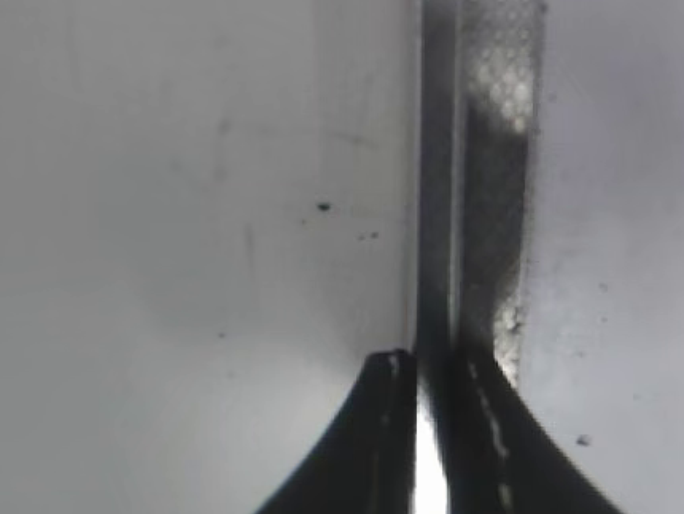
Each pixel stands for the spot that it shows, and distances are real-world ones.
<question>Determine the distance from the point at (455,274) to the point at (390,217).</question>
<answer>13 mm</answer>
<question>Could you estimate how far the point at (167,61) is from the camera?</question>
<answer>105 mm</answer>
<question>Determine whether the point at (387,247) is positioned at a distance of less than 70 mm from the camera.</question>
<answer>no</answer>
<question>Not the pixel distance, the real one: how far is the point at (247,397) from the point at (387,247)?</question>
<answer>33 mm</answer>
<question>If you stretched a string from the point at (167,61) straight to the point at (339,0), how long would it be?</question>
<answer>24 mm</answer>
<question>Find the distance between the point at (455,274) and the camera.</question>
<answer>115 mm</answer>
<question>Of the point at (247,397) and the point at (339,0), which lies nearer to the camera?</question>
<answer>the point at (339,0)</answer>
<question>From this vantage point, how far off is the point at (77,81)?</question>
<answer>105 mm</answer>
